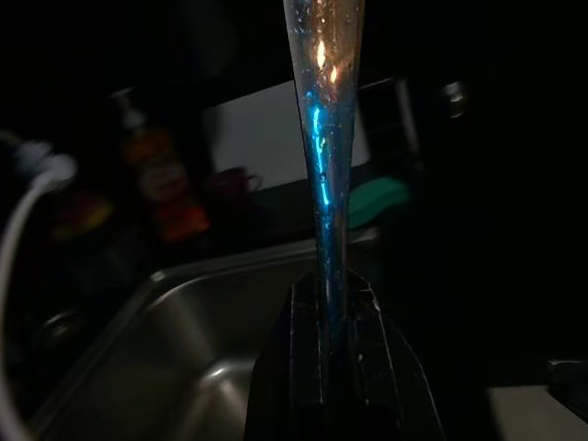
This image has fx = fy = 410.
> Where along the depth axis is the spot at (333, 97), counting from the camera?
Roughly 8.6 cm.
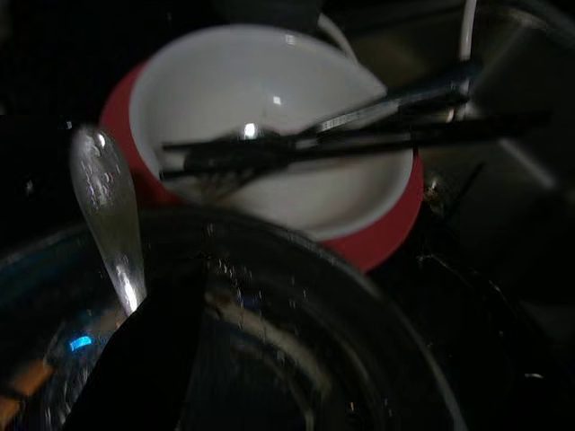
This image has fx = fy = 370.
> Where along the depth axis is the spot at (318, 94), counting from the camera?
Roughly 24.0 cm.
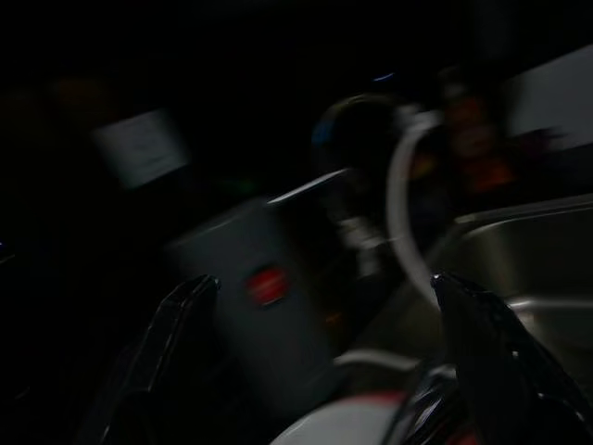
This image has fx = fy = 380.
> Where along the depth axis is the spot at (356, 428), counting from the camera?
Roughly 30.9 cm.
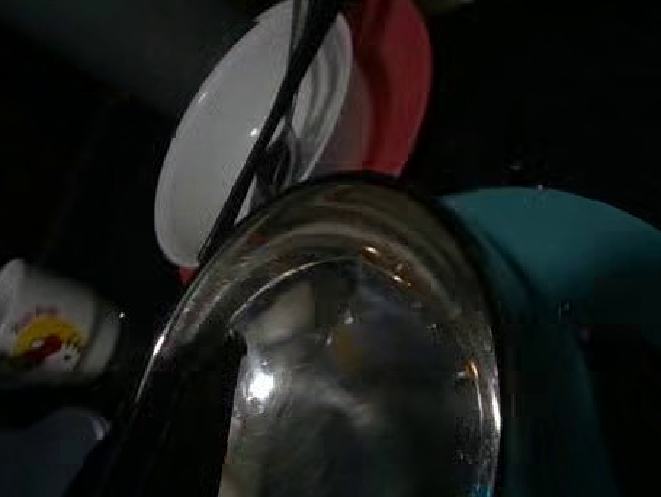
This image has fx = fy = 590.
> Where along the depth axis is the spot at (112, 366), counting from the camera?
Roughly 46.2 cm.
